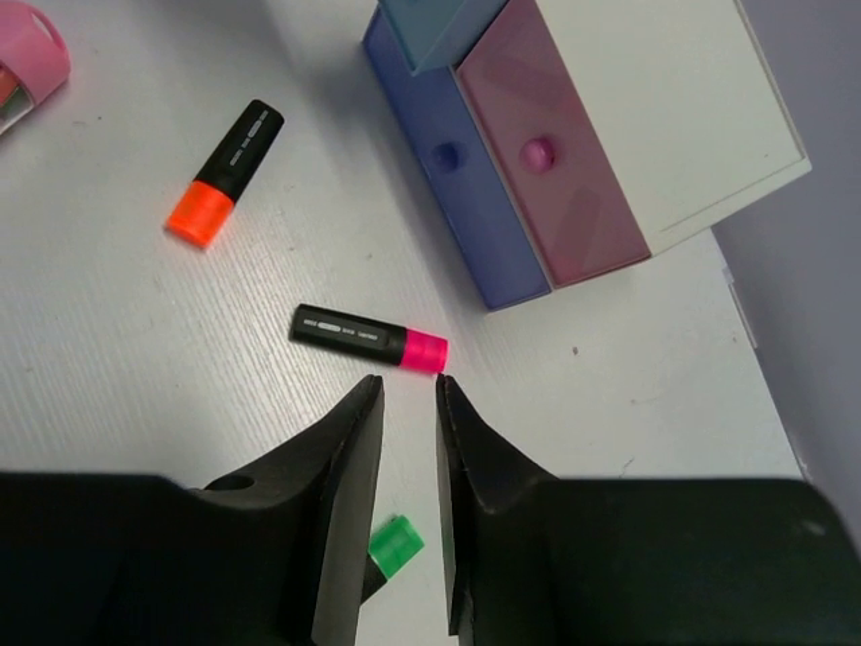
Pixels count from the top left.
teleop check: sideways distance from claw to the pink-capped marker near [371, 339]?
left 3.3 cm
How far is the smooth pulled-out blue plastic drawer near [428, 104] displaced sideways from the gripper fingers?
right 0.3 cm
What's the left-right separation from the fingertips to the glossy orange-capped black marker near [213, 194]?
left 12.6 cm
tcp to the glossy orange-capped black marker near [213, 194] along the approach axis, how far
~18.0 cm
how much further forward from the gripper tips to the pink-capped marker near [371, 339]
~13.1 cm
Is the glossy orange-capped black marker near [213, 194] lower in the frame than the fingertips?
no
